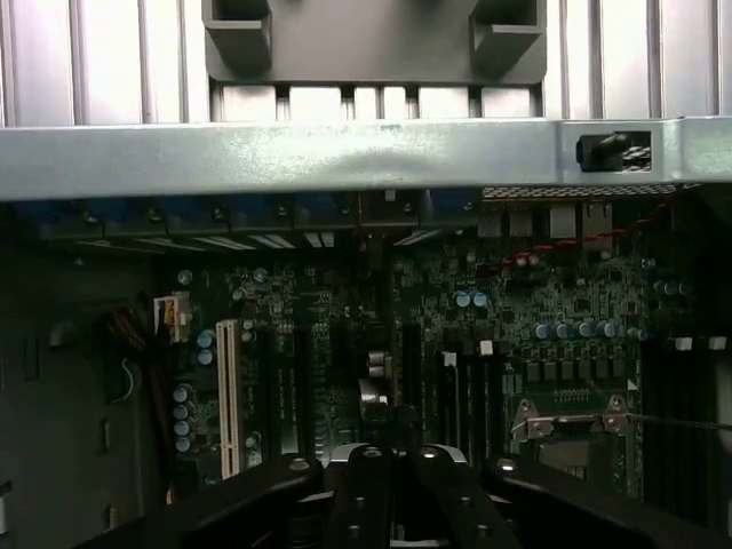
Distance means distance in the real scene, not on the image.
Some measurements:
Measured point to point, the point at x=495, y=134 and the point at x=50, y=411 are 17.3cm apart.
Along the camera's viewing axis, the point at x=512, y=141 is 11.0cm out.
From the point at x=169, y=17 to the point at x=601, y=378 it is 33.8cm.
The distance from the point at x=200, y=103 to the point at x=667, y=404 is 33.5cm.
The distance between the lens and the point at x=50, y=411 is 15.9cm.
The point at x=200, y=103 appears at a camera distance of 27.0cm.
